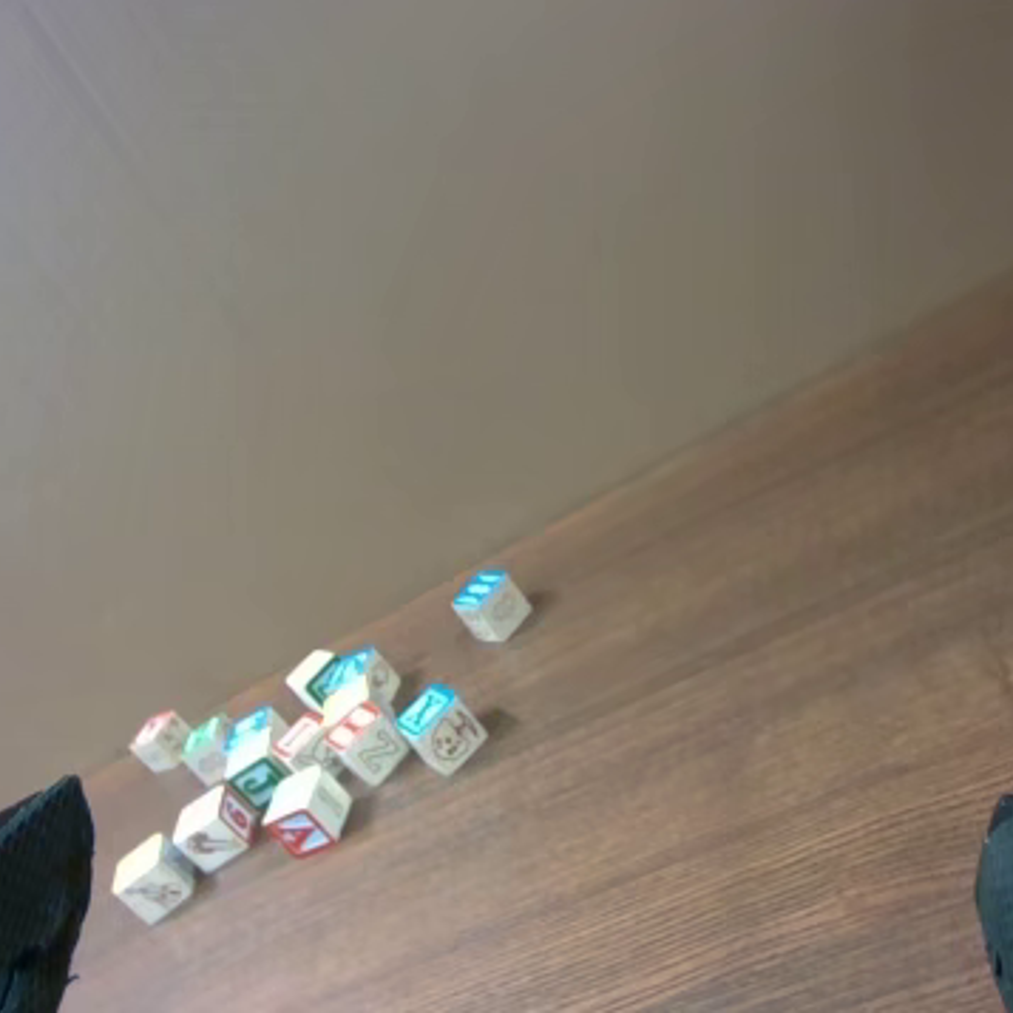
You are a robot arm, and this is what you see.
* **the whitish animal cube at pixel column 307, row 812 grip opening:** 4 cm
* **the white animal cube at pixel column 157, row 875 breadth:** 4 cm
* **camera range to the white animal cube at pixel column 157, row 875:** 51 cm
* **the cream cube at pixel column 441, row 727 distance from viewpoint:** 46 cm
